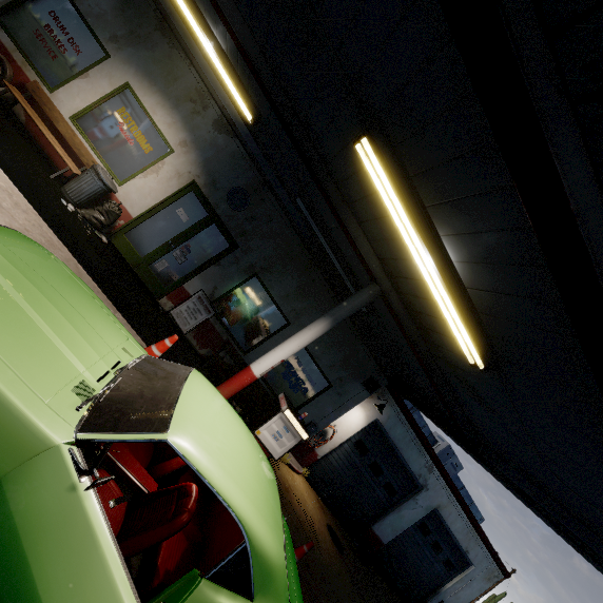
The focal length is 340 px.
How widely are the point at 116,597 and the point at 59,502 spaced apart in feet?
1.95

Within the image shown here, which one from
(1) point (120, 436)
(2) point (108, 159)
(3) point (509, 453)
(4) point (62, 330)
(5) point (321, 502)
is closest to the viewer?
(1) point (120, 436)

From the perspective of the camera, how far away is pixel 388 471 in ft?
39.3

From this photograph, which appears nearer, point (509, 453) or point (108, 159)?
point (509, 453)

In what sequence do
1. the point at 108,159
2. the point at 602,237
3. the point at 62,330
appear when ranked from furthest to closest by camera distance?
the point at 108,159 → the point at 62,330 → the point at 602,237

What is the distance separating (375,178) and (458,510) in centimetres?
1395

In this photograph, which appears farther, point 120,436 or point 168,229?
point 168,229

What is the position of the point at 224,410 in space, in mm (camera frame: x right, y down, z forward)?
(-781, 1105, 3369)

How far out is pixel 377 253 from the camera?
541 centimetres

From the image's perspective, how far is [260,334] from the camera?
9.41 metres

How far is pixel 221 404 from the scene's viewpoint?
3.45 meters

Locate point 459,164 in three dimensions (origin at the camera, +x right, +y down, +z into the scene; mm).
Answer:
(1233, -1063, 2672)

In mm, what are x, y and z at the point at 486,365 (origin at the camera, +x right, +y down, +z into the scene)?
(2216, 769, 3998)

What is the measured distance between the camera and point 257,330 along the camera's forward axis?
9374mm

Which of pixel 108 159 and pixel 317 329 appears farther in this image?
pixel 108 159

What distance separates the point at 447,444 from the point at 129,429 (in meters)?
13.8

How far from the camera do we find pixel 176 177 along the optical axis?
8.43 meters

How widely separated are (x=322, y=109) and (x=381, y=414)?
9220 millimetres

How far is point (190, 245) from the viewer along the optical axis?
28.9 ft

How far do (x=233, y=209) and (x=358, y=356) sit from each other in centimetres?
542

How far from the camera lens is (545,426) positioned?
384cm

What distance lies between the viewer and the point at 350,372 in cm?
999

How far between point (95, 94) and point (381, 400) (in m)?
11.3
